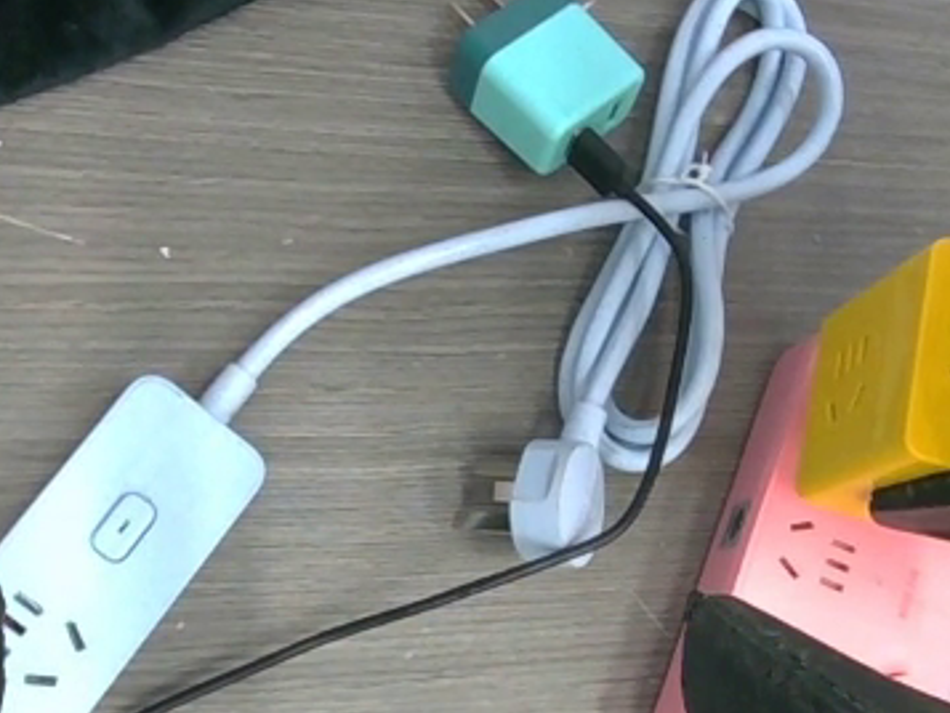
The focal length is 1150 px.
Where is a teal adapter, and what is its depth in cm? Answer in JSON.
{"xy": [544, 81], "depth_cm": 33.8}
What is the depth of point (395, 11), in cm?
36.2
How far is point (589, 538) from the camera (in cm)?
32.0
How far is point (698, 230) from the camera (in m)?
0.36
